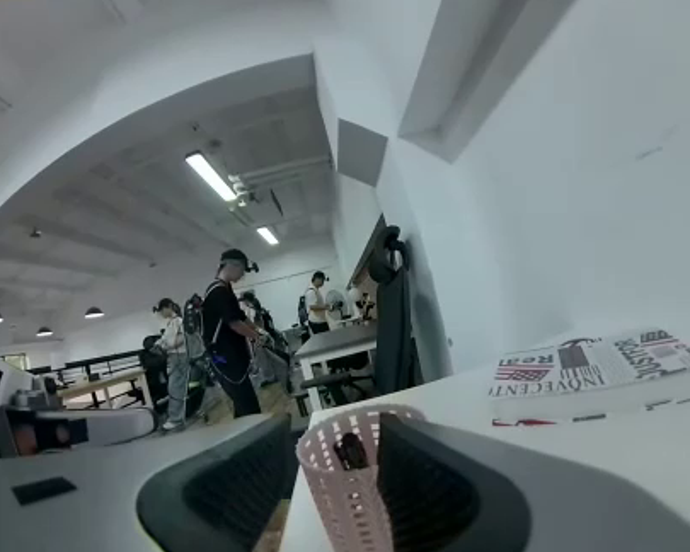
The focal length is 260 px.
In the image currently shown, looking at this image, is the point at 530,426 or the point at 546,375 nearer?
the point at 530,426

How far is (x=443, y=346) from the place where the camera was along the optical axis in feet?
2.681

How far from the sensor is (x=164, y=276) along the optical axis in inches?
170.24

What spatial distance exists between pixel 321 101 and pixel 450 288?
3.783 ft

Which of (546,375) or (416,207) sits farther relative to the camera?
(416,207)

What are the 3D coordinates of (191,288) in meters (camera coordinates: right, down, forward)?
(-2.848, 0.216, 4.322)

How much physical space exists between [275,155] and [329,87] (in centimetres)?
273.9

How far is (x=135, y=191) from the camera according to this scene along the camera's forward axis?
297.6 cm

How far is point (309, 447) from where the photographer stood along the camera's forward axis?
0.149m

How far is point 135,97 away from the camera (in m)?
1.006

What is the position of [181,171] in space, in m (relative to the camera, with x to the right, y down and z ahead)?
(-2.198, -1.450, 3.002)

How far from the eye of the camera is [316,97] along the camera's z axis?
2.495m

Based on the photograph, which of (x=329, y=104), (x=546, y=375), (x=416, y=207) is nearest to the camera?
(x=546, y=375)

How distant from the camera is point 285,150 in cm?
328.4

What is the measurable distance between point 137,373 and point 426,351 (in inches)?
132.63

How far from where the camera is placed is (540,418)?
0.229 meters

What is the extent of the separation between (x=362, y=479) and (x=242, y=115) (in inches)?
126.08

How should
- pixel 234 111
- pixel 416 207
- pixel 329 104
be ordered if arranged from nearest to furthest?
pixel 416 207, pixel 329 104, pixel 234 111

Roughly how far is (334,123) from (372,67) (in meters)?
0.274

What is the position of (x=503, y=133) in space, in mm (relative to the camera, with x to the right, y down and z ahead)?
(408, -369, 565)

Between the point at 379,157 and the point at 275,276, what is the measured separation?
365.8cm

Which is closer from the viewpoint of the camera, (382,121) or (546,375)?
(546,375)

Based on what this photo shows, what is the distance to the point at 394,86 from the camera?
75.0cm
